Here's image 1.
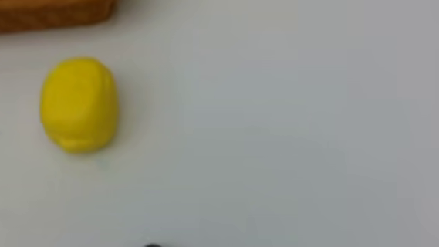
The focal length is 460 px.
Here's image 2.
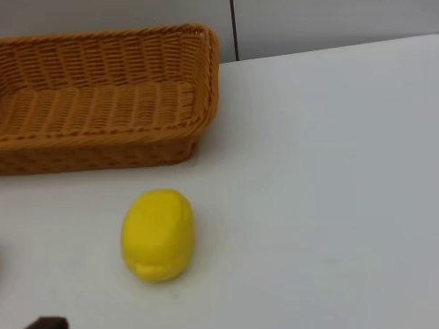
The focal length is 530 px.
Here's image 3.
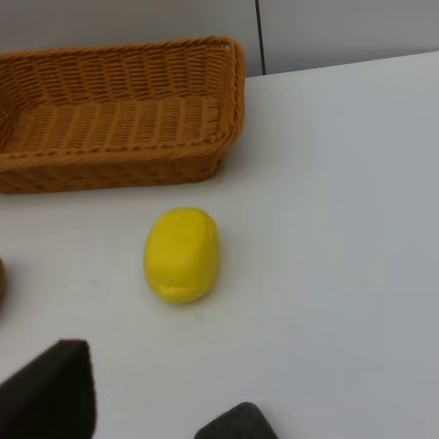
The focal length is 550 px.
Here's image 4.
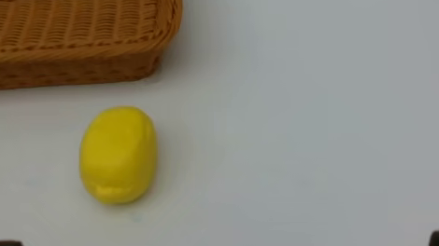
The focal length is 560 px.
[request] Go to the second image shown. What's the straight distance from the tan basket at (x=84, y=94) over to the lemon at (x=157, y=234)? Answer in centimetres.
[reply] 30.8
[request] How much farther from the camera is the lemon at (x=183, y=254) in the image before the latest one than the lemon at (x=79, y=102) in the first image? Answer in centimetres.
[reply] 7.0
